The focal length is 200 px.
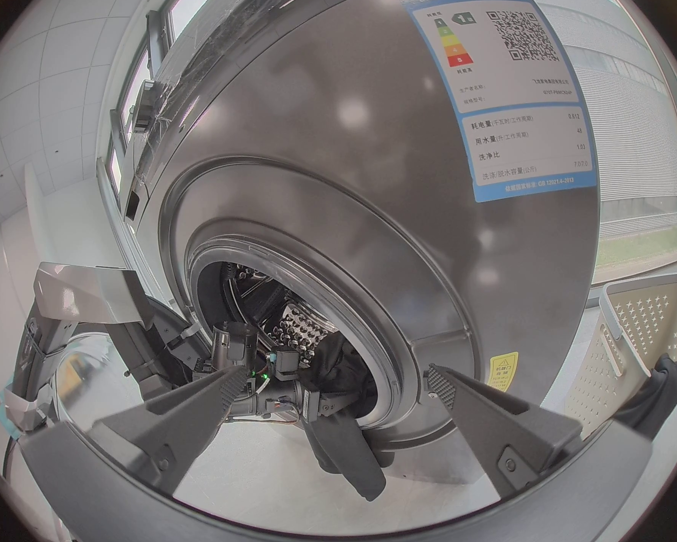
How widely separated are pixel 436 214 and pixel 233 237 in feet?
0.510

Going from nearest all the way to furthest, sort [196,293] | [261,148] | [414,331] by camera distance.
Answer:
[261,148]
[414,331]
[196,293]

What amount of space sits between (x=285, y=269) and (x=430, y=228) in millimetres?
102

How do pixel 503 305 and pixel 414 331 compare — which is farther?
pixel 414 331

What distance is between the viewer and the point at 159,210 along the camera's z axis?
18.3 centimetres

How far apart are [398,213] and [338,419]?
0.881ft

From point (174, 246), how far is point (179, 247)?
0.015 m

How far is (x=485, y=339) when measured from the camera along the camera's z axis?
100mm

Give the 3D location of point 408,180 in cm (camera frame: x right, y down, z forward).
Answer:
(3.2, -4.0, 8.1)

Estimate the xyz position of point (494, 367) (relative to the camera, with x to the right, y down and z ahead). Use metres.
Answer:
(0.106, 0.066, 0.105)

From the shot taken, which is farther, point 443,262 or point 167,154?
point 167,154

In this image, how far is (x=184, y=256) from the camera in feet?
0.737

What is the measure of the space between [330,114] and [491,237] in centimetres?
9.4

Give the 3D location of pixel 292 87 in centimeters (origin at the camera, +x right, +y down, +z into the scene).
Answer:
(-2.3, -9.3, 7.6)

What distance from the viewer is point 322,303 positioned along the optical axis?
0.470ft

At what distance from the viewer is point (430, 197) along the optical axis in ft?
0.264

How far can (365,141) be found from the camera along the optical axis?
7.9cm

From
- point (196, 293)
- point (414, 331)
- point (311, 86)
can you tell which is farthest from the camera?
point (196, 293)

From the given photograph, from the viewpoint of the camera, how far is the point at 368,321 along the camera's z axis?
141mm

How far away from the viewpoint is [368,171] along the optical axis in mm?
86

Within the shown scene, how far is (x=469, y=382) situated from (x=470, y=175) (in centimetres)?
8.9

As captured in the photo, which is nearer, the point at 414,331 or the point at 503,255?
the point at 503,255

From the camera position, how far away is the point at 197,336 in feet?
1.034
